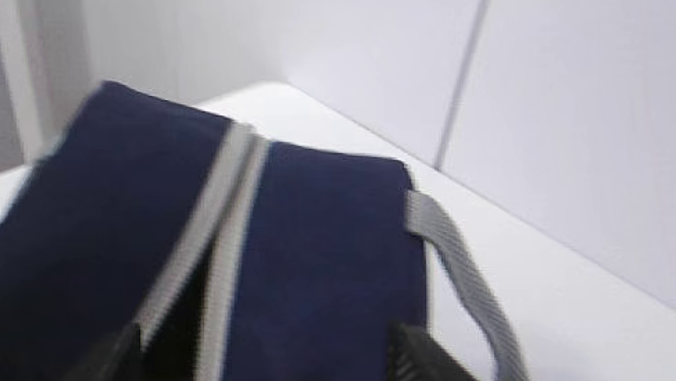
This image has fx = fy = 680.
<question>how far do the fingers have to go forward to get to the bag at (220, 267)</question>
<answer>2.9 inches</answer>
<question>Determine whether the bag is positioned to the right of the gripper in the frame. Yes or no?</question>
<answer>No</answer>
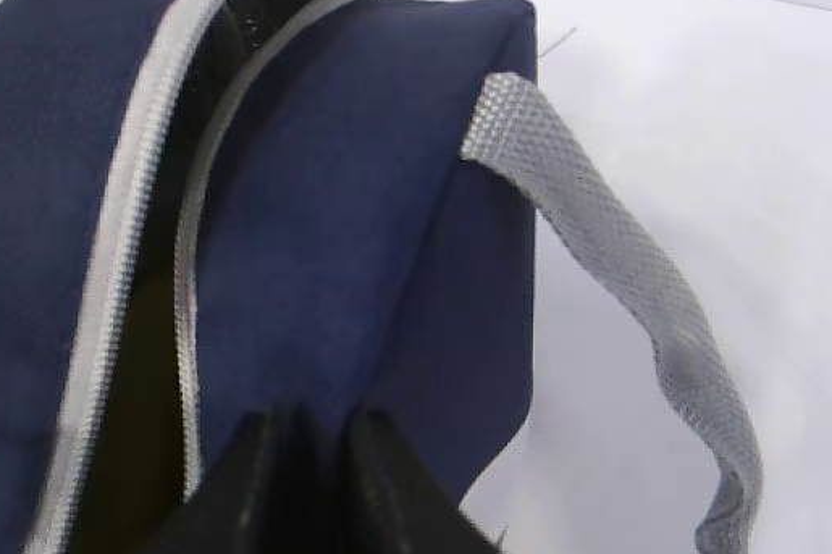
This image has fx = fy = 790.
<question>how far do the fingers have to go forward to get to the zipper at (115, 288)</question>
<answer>0.5 inches</answer>
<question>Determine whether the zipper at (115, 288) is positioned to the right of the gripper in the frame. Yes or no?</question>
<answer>No</answer>
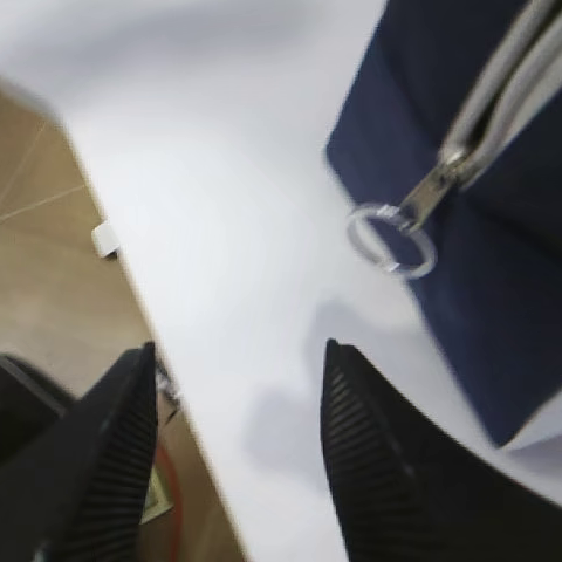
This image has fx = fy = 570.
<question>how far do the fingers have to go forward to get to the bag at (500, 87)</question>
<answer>1.0 inches</answer>
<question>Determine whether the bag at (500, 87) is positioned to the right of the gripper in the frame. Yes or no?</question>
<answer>Yes</answer>
